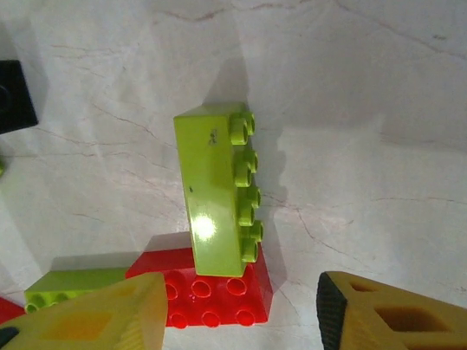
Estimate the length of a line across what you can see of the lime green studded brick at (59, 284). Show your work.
Real span: about 4.4 cm
Edges: (25, 297), (108, 268)
Apparent span = sqrt((108 - 25)^2 + (297 - 268)^2) = 88 px
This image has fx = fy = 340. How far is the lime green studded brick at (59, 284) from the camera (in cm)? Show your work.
Depth = focal length * real span / apparent span = 340 * 4.4 / 88 = 17.0 cm
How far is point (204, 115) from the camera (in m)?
0.117
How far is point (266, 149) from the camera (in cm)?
14.6
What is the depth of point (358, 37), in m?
0.126
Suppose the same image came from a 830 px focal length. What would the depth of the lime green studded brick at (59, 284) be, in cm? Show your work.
Depth = focal length * real span / apparent span = 830 * 4.4 / 88 = 41.5 cm
